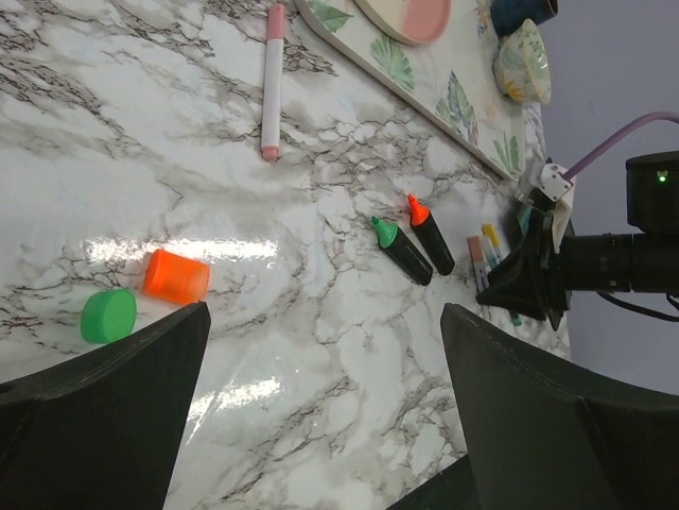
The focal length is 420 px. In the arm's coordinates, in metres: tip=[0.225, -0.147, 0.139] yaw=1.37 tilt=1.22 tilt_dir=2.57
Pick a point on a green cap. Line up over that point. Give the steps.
Green cap: pixel (109, 312)
Going straight down, the gripper lands at: (172, 323)
Error right in the image ~ -0.042 m
Error up in the image ~ 0.003 m
Image right, in the arm's axes = (cos(yaw), sin(yaw)) = (cos(1.37), sin(1.37)) = (0.199, 0.980)
Image up, in the arm's axes = (-sin(yaw), cos(yaw)) = (-0.980, 0.199)
Move = error right * image right + error up * image up = -0.042 * (0.199, 0.980) + 0.003 * (-0.980, 0.199) = (-0.011, -0.041) m
New position = tip + move = (0.225, -0.147) + (-0.011, -0.041) = (0.214, -0.188) m
Distance to move = sqrt((-0.011)**2 + (-0.041)**2) = 0.042 m
Lined up before the move (within 0.02 m)? 0.042 >= 0.02, so no
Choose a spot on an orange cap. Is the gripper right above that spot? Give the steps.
Orange cap: pixel (177, 281)
Going straight down, the gripper lands at: (172, 323)
Error right in the image ~ -0.006 m
Error up in the image ~ 0.022 m
Image right, in the arm's axes = (cos(yaw), sin(yaw)) = (cos(1.37), sin(1.37)) = (0.199, 0.980)
Image up, in the arm's axes = (-sin(yaw), cos(yaw)) = (-0.980, 0.199)
Move = error right * image right + error up * image up = -0.006 * (0.199, 0.980) + 0.022 * (-0.980, 0.199) = (-0.023, -0.002) m
New position = tip + move = (0.225, -0.147) + (-0.023, -0.002) = (0.202, -0.149) m
Distance to move = sqrt((-0.023)**2 + (-0.002)**2) = 0.023 m
Lined up (within 0.02 m)? 0.023 >= 0.02, so no
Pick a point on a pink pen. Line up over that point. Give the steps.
Pink pen: pixel (274, 20)
Going straight down, the gripper lands at: (172, 323)
Error right in the image ~ 0.054 m
Error up in the image ~ 0.225 m
Image right, in the arm's axes = (cos(yaw), sin(yaw)) = (cos(1.37), sin(1.37)) = (0.199, 0.980)
Image up, in the arm's axes = (-sin(yaw), cos(yaw)) = (-0.980, 0.199)
Move = error right * image right + error up * image up = 0.054 * (0.199, 0.980) + 0.225 * (-0.980, 0.199) = (-0.210, 0.098) m
New position = tip + move = (0.225, -0.147) + (-0.210, 0.098) = (0.015, -0.049) m
Distance to move = sqrt((-0.210)**2 + 0.098**2) = 0.232 m
Lined up before the move (within 0.02 m)? 0.232 >= 0.02, so no
